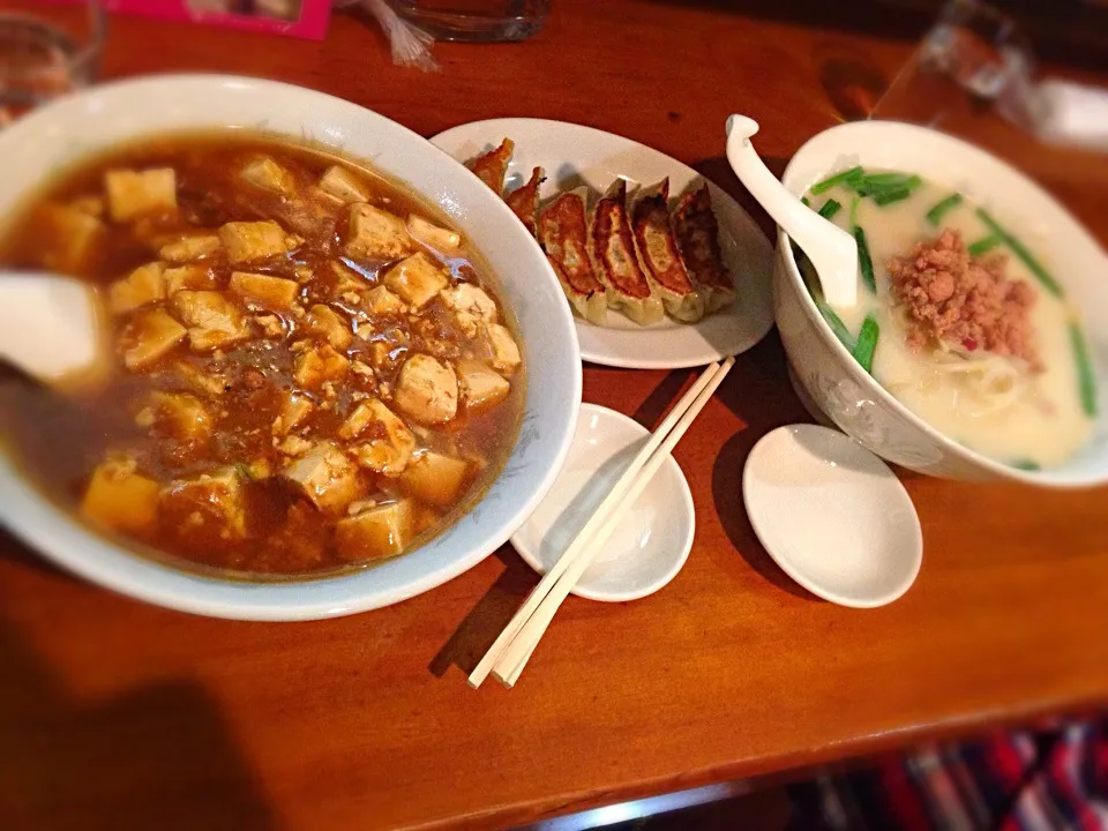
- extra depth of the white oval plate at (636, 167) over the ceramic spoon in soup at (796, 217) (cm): 11
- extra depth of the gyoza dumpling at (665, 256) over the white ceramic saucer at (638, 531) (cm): 8
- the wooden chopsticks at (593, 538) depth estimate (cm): 49
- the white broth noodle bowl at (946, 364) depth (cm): 54
